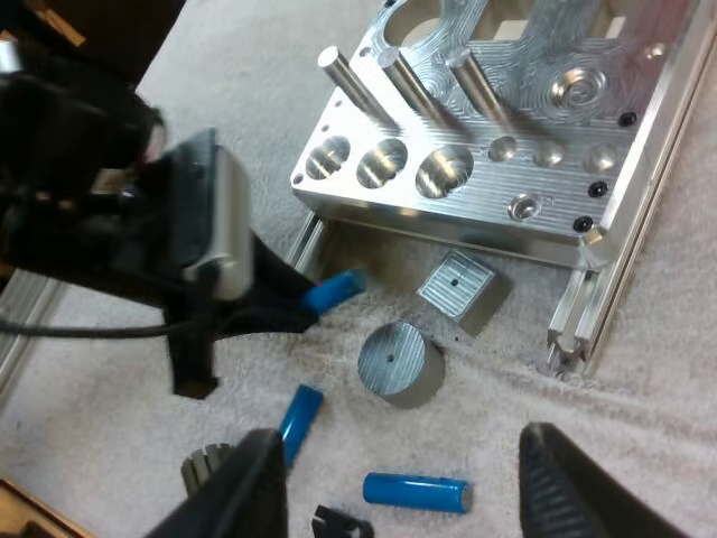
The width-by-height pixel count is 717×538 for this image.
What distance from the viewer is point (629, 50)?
40.2cm

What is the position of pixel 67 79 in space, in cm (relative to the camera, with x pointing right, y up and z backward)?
(-15.4, 10.3, -35.3)

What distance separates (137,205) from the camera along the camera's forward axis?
38.1 centimetres

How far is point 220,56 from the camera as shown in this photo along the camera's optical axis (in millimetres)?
757

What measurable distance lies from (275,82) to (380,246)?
0.851 feet

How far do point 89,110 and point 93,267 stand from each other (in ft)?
0.281

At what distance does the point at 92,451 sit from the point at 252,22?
1.548 feet

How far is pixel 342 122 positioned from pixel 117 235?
201 mm

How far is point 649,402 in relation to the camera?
14.44 inches

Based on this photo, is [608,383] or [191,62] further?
[191,62]

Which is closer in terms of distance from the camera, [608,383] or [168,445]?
[608,383]

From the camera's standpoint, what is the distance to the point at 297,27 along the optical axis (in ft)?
2.308

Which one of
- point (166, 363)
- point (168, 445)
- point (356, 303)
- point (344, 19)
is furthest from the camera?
point (344, 19)

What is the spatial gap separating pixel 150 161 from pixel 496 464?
0.859 feet

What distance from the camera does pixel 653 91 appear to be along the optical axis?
382mm

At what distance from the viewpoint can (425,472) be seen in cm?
41.7

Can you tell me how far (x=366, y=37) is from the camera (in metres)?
0.541

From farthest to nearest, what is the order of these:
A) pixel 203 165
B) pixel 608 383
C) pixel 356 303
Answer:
pixel 356 303 → pixel 608 383 → pixel 203 165

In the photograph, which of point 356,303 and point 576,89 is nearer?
point 576,89

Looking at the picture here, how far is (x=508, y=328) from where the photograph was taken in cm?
43.0

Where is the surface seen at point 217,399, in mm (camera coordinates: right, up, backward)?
(-116, -93, -533)

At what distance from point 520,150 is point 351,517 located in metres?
0.249

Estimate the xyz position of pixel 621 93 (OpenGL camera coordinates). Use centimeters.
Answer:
(14.5, 10.7, -39.2)
